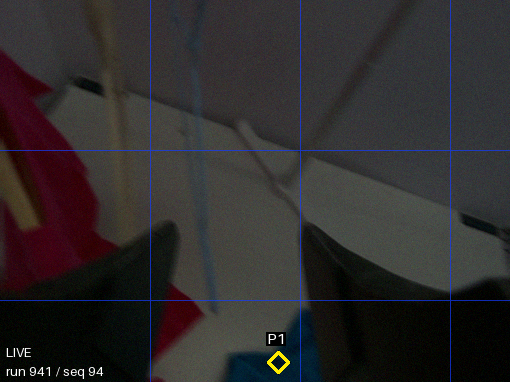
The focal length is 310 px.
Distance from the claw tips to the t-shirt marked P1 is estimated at 44.6cm.
